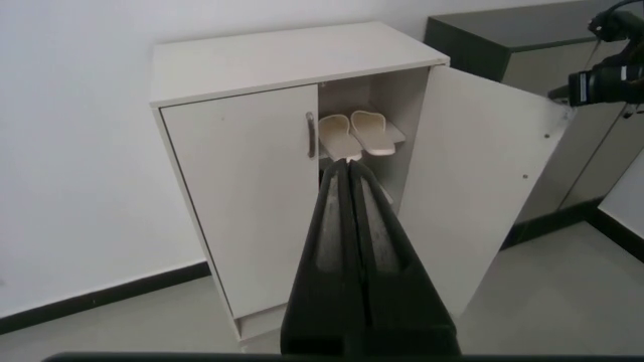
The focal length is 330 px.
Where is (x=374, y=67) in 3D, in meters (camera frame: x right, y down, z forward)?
(0.088, -0.190, 0.537)

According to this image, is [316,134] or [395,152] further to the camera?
[395,152]

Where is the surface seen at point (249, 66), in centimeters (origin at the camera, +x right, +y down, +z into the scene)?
(-11.6, -19.0, 53.3)

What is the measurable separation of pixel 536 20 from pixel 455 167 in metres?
0.448

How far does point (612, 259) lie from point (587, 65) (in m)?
0.744

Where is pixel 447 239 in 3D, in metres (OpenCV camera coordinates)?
(0.293, 0.128, 0.764)

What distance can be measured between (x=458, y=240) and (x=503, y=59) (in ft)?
1.266

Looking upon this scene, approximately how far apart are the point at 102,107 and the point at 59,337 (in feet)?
2.349

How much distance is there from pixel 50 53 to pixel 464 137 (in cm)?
78.1

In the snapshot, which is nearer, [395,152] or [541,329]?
[395,152]

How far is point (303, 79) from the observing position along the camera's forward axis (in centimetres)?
49.8

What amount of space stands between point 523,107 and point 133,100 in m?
0.738

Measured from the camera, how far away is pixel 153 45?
651mm

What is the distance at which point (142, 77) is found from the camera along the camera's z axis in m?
0.677

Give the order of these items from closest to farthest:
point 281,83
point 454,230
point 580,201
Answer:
1. point 281,83
2. point 454,230
3. point 580,201

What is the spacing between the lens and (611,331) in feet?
3.105

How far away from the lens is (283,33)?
68.5cm

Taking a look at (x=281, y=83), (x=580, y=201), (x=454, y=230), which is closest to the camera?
(x=281, y=83)

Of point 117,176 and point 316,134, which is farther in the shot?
point 117,176

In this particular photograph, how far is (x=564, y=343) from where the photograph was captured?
3.205ft

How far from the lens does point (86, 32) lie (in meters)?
0.605

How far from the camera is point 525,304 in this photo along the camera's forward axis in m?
1.060

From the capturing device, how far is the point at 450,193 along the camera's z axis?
702 mm
